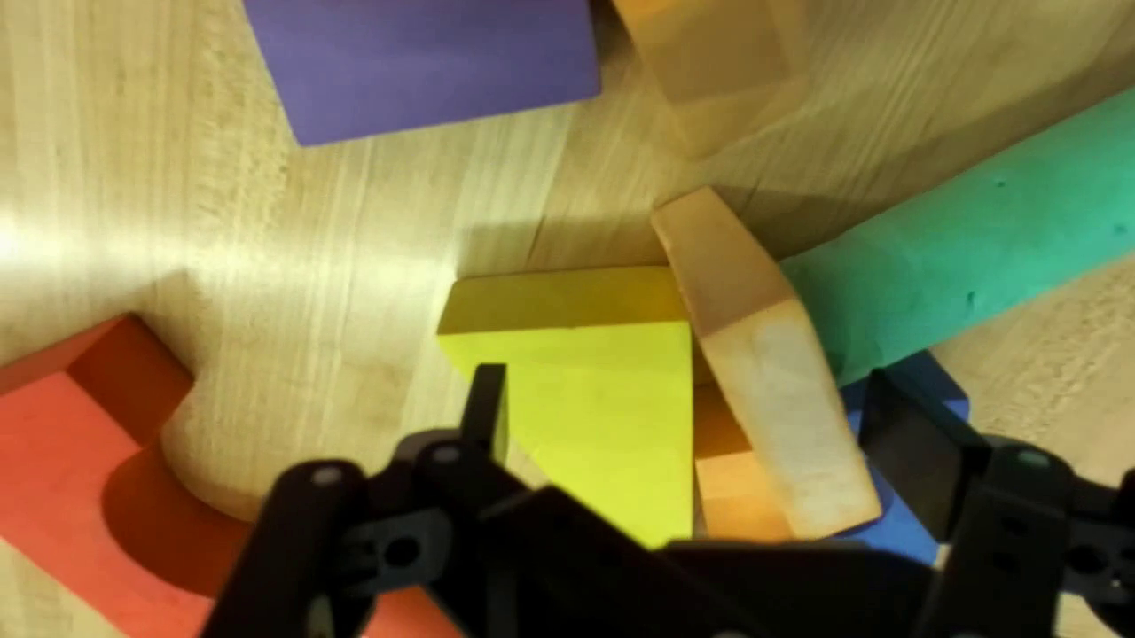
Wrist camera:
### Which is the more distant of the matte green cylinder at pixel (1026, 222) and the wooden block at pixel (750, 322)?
the matte green cylinder

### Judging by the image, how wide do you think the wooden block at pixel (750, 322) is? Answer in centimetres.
2.3 centimetres

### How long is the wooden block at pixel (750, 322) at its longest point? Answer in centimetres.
10.2 centimetres

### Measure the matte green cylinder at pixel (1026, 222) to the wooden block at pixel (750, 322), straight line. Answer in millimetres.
80 millimetres

